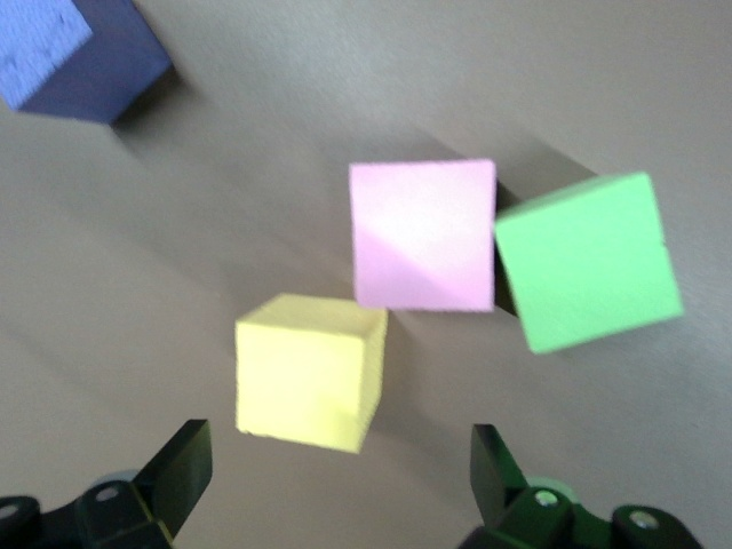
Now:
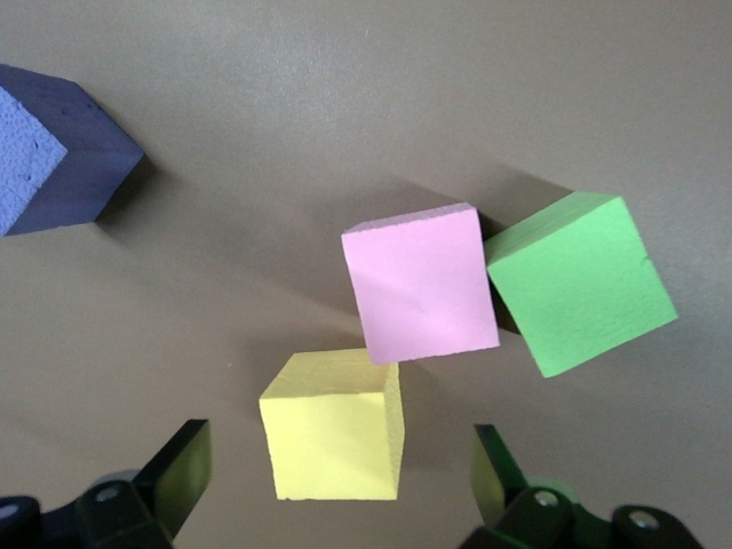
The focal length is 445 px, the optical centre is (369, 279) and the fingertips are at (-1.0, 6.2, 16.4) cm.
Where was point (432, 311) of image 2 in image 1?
[430, 261]
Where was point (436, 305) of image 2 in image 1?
[435, 256]
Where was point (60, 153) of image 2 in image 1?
[84, 35]
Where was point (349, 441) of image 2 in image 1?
[320, 385]
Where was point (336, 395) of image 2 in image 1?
[317, 332]
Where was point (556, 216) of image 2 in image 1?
[577, 186]
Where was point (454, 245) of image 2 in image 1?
[465, 197]
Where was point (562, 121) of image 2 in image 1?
[599, 100]
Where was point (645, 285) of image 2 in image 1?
[655, 272]
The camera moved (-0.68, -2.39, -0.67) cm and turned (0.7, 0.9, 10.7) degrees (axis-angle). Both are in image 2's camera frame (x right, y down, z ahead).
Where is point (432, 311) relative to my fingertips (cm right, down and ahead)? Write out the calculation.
In image 1: (430, 261)
Lens distortion: small
Without the rotation = (430, 261) rotated by (-0.7, -0.9, -10.7) degrees = (419, 256)
Disparity in y = 256 − 311 = -55 px
Pixels from centre = 256 − 279 = -23 px
Depth = (focal length × move down − pixels from centre × move ahead) / disparity = (445 × (-2.39) − (-23) × (-0.67)) / (-55) = (-1063.55 − 15.41) / (-55) = -1078.96 / (-55) = 19.6 cm
Right of the camera = (x − centre x) × depth / focal length = (432 − 369) × 19.6 / 445 = 2.8 cm
Down from the camera = (y − centre y) × depth / focal length = (311 − 279) × 19.6 / 445 = 1.4 cm
From the fingertips = (right, down, depth) − fingertips = (2.8, 1.4, 19.6) − (-1.0, 6.2, 16.4) = (3.8, -4.8, 3.2) cm
Would the fingertips close on that exact spot? no
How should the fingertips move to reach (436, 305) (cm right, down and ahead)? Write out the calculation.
In image 1: (435, 256)
Lens distortion: small
Without the rotation = (435, 256) rotated by (-0.7, -0.9, -10.7) degrees = (423, 250)
Disparity in y = 250 − 305 = -55 px
Pixels from centre = 250 − 279 = -29 px
Depth = (focal length × move down − pixels from centre × move ahead) / disparity = (445 × (-2.39) − (-29) × (-0.67)) / (-55) = (-1063.55 − 19.43) / (-55) = -1082.98 / (-55) = 19.7 cm
Right of the camera = (x − centre x) × depth / focal length = (436 − 369) × 19.7 / 445 = 3.0 cm
Down from the camera = (y − centre y) × depth / focal length = (305 − 279) × 19.7 / 445 = 1.2 cm
From the fingertips = (right, down, depth) − fingertips = (3.0, 1.2, 19.7) − (-1.0, 6.2, 16.4) = (4.0, -5.0, 3.3) cm
Would the fingertips close on that exact spot? no
